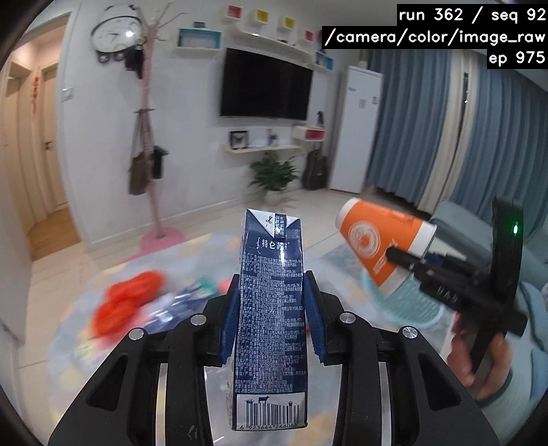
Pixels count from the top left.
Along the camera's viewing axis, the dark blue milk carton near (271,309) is 10.7 centimetres out.
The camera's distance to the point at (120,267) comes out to 30.8 centimetres.
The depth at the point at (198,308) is 22.8 centimetres.
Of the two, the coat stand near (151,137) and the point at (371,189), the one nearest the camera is the coat stand near (151,137).
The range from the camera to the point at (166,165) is 146.5 centimetres.
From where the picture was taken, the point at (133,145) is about 108.7 centimetres away.
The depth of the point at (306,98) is 194.9 centimetres.
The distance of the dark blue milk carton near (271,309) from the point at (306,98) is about 235.3 centimetres.
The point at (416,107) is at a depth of 188.1 centimetres.
